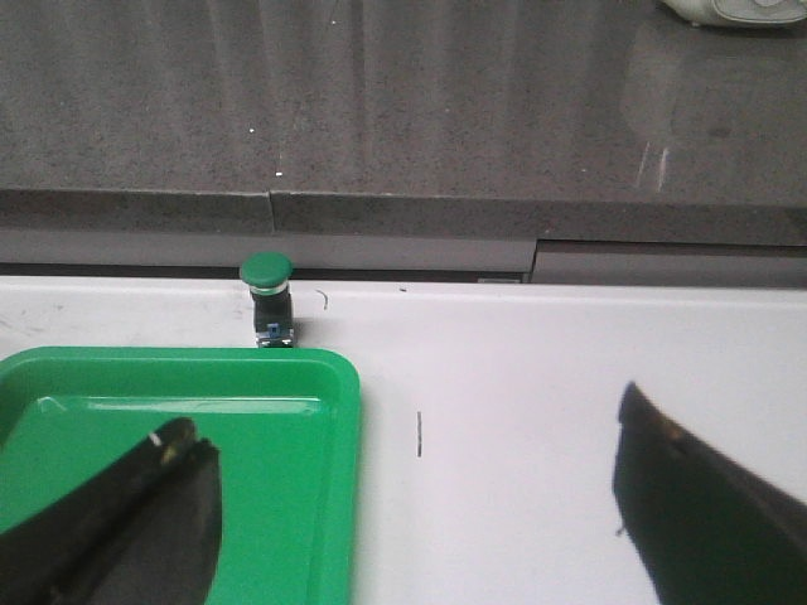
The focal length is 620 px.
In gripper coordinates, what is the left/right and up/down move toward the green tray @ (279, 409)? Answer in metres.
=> 0.092 metres left and 0.169 metres down
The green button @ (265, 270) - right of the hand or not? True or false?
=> False
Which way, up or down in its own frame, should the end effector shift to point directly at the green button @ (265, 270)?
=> Down
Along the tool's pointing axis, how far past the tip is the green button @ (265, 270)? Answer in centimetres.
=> Roughly 33.2 centimetres
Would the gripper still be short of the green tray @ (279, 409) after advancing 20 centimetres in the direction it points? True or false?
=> True
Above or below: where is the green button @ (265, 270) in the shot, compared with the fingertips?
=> Above
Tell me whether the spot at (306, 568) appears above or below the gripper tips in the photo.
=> Below
